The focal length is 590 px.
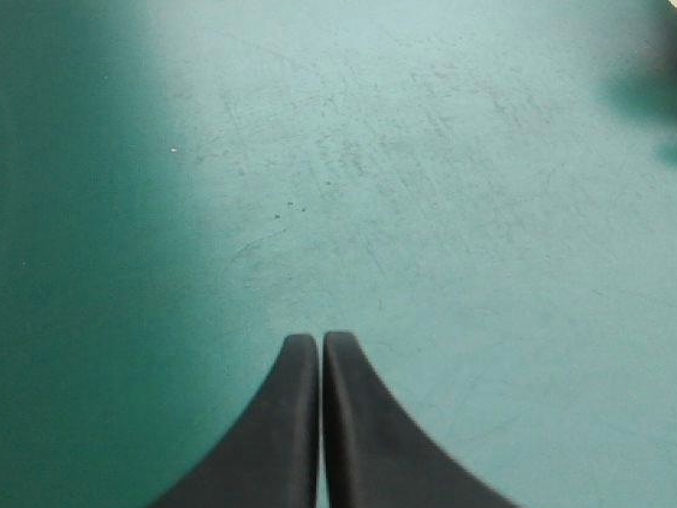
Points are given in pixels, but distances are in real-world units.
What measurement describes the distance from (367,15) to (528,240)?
294 mm

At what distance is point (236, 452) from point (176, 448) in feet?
0.711

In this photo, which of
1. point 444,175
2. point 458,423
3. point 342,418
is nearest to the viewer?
point 342,418

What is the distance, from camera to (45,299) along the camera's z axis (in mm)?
331

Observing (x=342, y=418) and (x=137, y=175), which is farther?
(x=137, y=175)

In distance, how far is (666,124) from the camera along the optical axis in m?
0.419

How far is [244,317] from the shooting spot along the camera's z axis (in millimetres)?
320

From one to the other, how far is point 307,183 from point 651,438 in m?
0.233

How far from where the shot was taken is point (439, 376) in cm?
29.6

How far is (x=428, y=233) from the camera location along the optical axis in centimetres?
35.7

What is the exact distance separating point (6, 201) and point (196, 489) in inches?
15.04

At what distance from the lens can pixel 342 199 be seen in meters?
0.377

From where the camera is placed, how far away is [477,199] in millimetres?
374

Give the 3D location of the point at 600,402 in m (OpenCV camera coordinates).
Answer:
(0.120, 0.068, 0.286)

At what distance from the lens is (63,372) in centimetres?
30.1

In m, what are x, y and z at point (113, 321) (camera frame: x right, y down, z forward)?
(-0.121, 0.036, 0.320)

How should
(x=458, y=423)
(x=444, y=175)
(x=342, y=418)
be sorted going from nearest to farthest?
(x=342, y=418) → (x=458, y=423) → (x=444, y=175)

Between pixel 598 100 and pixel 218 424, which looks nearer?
pixel 218 424

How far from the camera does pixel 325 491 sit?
0.827ft

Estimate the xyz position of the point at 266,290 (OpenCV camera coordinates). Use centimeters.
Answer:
(-4.0, 2.0, 33.2)

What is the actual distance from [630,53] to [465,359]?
32.5 centimetres

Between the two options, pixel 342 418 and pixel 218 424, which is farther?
pixel 218 424

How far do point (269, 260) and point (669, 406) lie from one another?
0.210 m
